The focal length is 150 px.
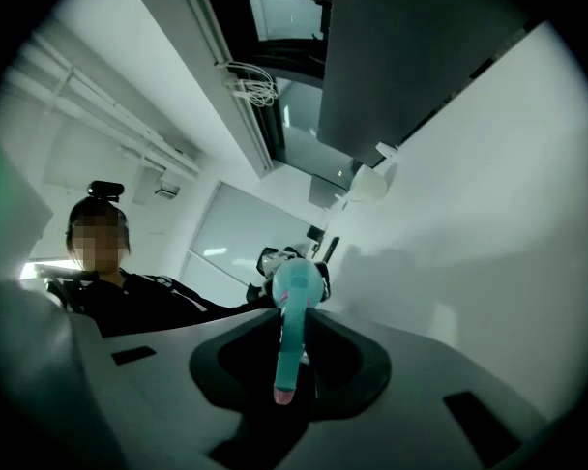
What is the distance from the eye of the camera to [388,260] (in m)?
0.22

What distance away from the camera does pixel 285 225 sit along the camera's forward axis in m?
1.93

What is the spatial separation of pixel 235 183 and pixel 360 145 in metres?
1.91

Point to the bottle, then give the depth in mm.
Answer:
(298, 282), 110 mm

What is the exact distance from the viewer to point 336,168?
5.901 feet

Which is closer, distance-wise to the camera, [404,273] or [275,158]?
[404,273]

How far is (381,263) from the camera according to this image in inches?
9.19

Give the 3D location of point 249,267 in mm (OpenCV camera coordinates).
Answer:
(-602, 444, 1929)

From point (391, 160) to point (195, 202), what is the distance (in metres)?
2.38

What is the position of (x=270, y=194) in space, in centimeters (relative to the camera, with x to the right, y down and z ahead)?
(-32.1, -54.7, 193.7)

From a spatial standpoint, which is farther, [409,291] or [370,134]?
[370,134]

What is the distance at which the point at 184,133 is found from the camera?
53.50 inches

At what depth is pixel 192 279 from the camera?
6.332ft

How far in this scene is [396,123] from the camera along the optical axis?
0.859 ft

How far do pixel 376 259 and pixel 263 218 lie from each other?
1.80 meters

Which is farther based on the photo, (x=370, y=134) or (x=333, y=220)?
(x=333, y=220)

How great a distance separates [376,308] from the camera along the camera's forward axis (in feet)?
0.61

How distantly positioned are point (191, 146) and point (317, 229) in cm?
231.0
